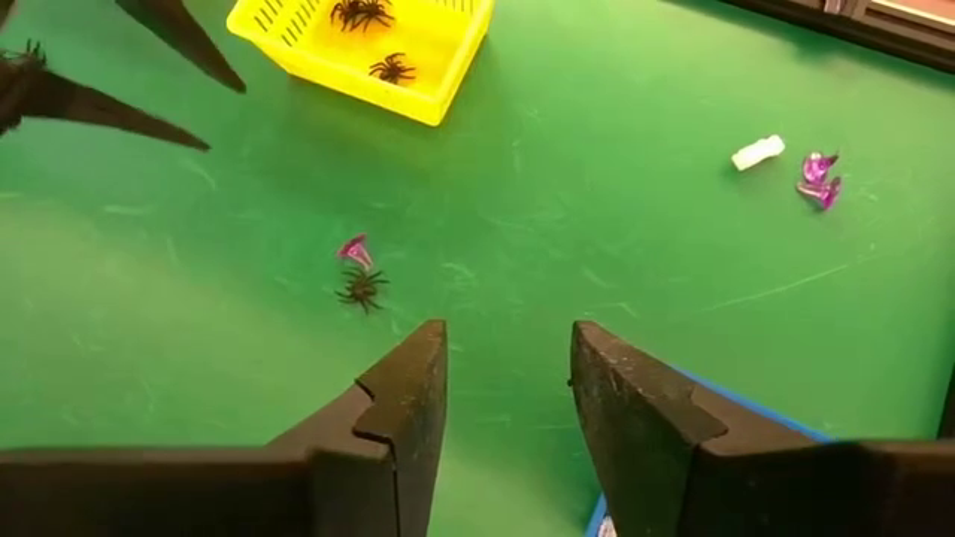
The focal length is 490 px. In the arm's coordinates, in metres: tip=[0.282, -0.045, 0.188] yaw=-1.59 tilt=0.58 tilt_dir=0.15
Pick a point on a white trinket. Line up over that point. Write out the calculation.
White trinket: pixel (758, 152)
Spot straight below the gripper: (529, 364)
Gap right in the picture ≈ 0.150 m
Gap up in the picture ≈ 0.134 m
Picture right, in the arm's axes = (cos(yaw), sin(yaw)) = (cos(-1.59), sin(-1.59)) = (-0.019, -1.000)
Picture up, in the arm's axes = (-sin(yaw), cos(yaw)) = (1.000, -0.019)
Move = gap right · picture right + gap up · picture up = 0.150 · (-0.019, -1.000) + 0.134 · (1.000, -0.019) = (0.131, -0.153) m
Goal = tip + move = (0.282, -0.045) + (0.131, -0.153) = (0.413, -0.198) m
Distance to move = √(0.131² + (-0.153)²) = 0.201 m
Already lined up (within 0.02 m)? 0.201 ≥ 0.02, so no
